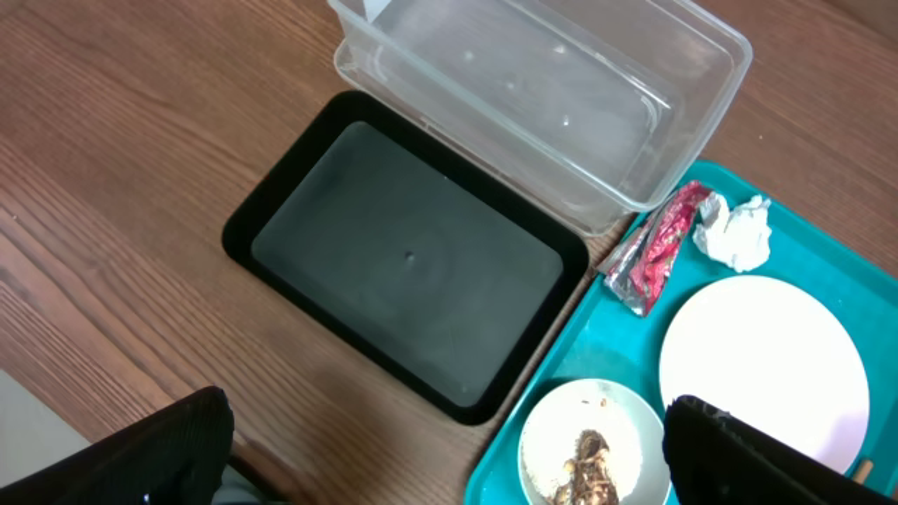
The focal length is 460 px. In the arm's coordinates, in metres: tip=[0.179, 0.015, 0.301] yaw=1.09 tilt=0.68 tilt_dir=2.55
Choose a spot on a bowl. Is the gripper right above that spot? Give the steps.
Bowl: pixel (591, 404)
Spot straight below the gripper: (417, 369)
Offset right in the picture ≈ 0.146 m
Offset up in the picture ≈ -0.027 m
Picture right, in the arm's axes = (cos(yaw), sin(yaw)) = (cos(1.09), sin(1.09)) = (0.462, 0.887)
Picture up, in the arm's axes = (-sin(yaw), cos(yaw)) = (-0.887, 0.462)
Move = offset right * picture right + offset up * picture up = 0.146 * (0.462, 0.887) + (-0.027) * (-0.887, 0.462) = (0.091, 0.117) m
New position = tip + move = (0.179, 0.015) + (0.091, 0.117) = (0.270, 0.132) m
Distance to move = sqrt(0.091^2 + 0.117^2) = 0.148 m
Lined up (within 0.02 m)? 0.148 >= 0.02, so no
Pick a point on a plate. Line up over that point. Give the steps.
Plate: pixel (759, 352)
Spot straight below the gripper: (417, 369)
Offset right in the picture ≈ 0.308 m
Offset up in the picture ≈ 0.016 m
Picture right, in the arm's axes = (cos(yaw), sin(yaw)) = (cos(1.09), sin(1.09)) = (0.462, 0.887)
Picture up, in the arm's axes = (-sin(yaw), cos(yaw)) = (-0.887, 0.462)
Move = offset right * picture right + offset up * picture up = 0.308 * (0.462, 0.887) + 0.016 * (-0.887, 0.462) = (0.128, 0.281) m
New position = tip + move = (0.179, 0.015) + (0.128, 0.281) = (0.307, 0.296) m
Distance to move = sqrt(0.128^2 + 0.281^2) = 0.309 m
Lined up already (within 0.02 m)? 0.309 >= 0.02, so no
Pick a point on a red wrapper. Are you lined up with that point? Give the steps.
Red wrapper: pixel (637, 265)
Spot straight below the gripper: (417, 369)
Offset right in the picture ≈ 0.191 m
Offset up in the picture ≈ 0.090 m
Picture right, in the arm's axes = (cos(yaw), sin(yaw)) = (cos(1.09), sin(1.09)) = (0.462, 0.887)
Picture up, in the arm's axes = (-sin(yaw), cos(yaw)) = (-0.887, 0.462)
Move = offset right * picture right + offset up * picture up = 0.191 * (0.462, 0.887) + 0.090 * (-0.887, 0.462) = (0.008, 0.211) m
New position = tip + move = (0.179, 0.015) + (0.008, 0.211) = (0.187, 0.226) m
Distance to move = sqrt(0.008^2 + 0.211^2) = 0.211 m
Lined up (within 0.02 m)? 0.211 >= 0.02, so no
